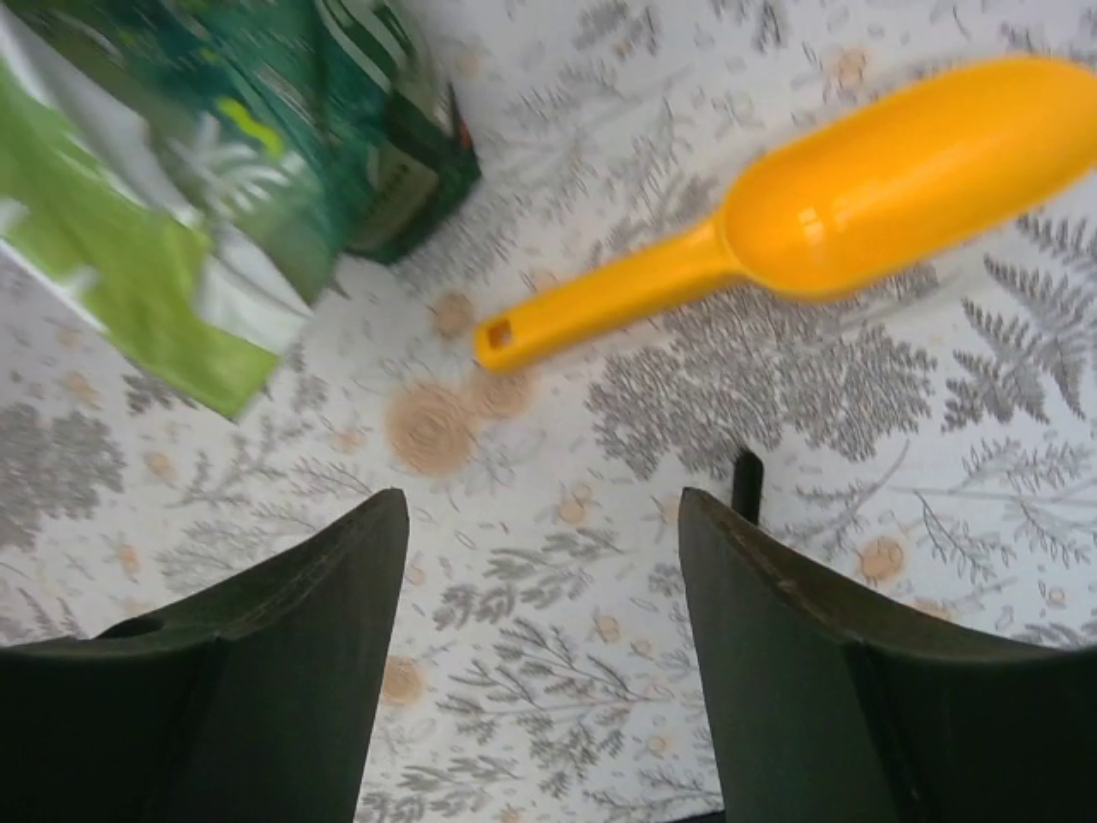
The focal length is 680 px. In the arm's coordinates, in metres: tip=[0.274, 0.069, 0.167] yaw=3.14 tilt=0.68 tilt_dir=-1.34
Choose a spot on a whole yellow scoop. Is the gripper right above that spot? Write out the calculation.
Whole yellow scoop: at (962, 150)
Going straight down, the gripper lands at: (613, 387)
Error right in the image ≈ 0.115 m
Error up in the image ≈ 0.089 m
Image right, in the arm's axes = (cos(yaw), sin(yaw)) = (cos(3.14), sin(3.14)) = (-1.000, 0.002)
Image up, in the arm's axes = (-sin(yaw), cos(yaw)) = (-0.002, -1.000)
Move = error right · image right + error up · image up = 0.115 · (-1.000, 0.002) + 0.089 · (-0.002, -1.000) = (-0.115, -0.089) m
New position = tip + move = (0.274, 0.069) + (-0.115, -0.089) = (0.159, -0.020) m
Distance to move = √((-0.115)² + (-0.089)²) = 0.145 m
Lined up (within 0.02 m)? 0.145 ≥ 0.02, so no
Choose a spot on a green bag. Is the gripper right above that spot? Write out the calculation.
Green bag: at (199, 150)
Going straight down, the gripper lands at: (613, 387)
Error right in the image ≈ -0.106 m
Error up in the image ≈ 0.085 m
Image right, in the arm's axes = (cos(yaw), sin(yaw)) = (cos(3.14), sin(3.14)) = (-1.000, 0.002)
Image up, in the arm's axes = (-sin(yaw), cos(yaw)) = (-0.002, -1.000)
Move = error right · image right + error up · image up = -0.106 · (-1.000, 0.002) + 0.085 · (-0.002, -1.000) = (0.106, -0.085) m
New position = tip + move = (0.274, 0.069) + (0.106, -0.085) = (0.380, -0.016) m
Distance to move = √(0.106² + (-0.085)²) = 0.136 m
Lined up (within 0.02 m)? 0.136 ≥ 0.02, so no
